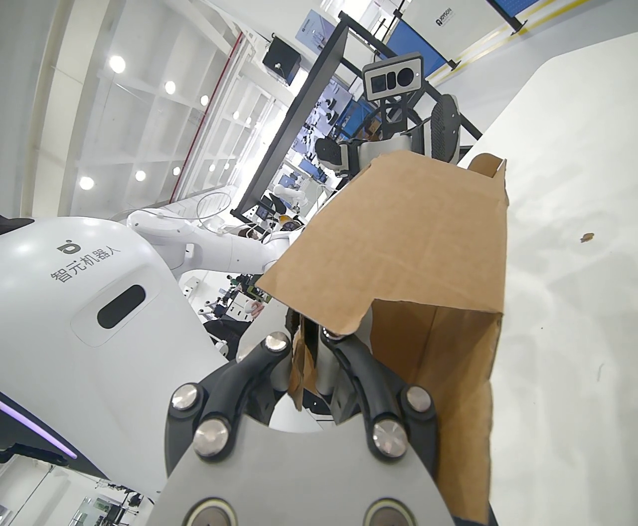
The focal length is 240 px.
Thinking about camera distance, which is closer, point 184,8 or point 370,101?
point 370,101

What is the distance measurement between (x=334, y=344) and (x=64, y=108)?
432.3cm

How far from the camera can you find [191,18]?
326.5 centimetres

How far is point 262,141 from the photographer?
199.29 inches

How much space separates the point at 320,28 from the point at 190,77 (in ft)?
8.683

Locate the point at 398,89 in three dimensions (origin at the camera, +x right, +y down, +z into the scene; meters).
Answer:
(0.098, -0.204, 0.276)

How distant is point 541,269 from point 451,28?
291.0 cm

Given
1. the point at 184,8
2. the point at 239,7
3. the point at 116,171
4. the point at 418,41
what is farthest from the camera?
the point at 116,171

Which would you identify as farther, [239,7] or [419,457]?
[239,7]

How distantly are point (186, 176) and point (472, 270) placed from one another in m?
5.903

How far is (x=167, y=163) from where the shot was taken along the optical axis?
4677mm

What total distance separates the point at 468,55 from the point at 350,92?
1.290 metres

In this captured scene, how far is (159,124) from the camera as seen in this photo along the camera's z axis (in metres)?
4.038

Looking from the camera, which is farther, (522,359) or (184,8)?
(184,8)

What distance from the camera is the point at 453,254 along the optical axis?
3.99 inches

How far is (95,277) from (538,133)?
0.672m

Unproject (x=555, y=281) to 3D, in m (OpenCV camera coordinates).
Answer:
(0.269, 0.021, 0.258)

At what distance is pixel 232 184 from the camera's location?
17.364ft

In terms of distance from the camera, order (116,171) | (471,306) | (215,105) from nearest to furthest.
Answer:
1. (471,306)
2. (116,171)
3. (215,105)

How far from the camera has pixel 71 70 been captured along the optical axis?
7.865 feet

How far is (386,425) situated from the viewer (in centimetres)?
6.1

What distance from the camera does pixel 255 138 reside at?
16.626ft

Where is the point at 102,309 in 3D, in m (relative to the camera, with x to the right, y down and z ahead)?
(-0.224, 0.049, 0.247)
